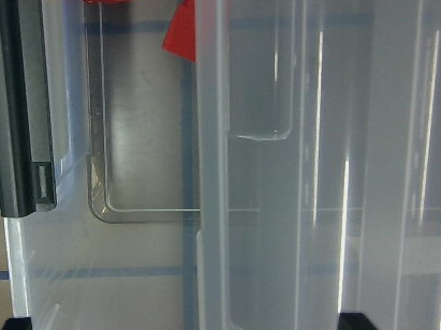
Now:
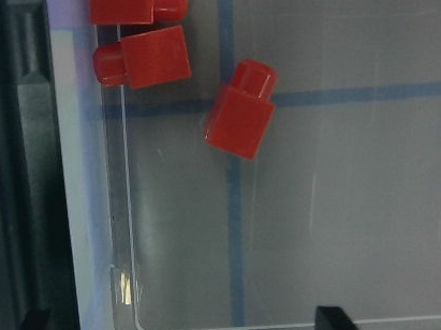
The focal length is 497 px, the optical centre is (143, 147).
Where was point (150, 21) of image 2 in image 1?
out of view
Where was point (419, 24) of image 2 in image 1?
out of view
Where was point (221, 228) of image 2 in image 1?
[175, 126]
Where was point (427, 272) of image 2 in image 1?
[339, 170]
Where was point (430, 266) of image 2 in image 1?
[342, 165]
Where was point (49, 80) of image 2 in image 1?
out of view
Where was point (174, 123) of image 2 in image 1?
[140, 38]
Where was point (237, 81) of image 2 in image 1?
[185, 1]
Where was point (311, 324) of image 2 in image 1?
[246, 209]
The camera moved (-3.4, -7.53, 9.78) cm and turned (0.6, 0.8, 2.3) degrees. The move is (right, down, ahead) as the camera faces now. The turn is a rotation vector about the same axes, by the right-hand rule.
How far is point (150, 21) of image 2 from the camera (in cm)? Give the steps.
In image 1: out of view, so can't triangulate
Depth ≈ 29.0 cm
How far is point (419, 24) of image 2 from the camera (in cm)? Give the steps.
In image 1: out of view, so can't triangulate
Depth ≈ 32.8 cm
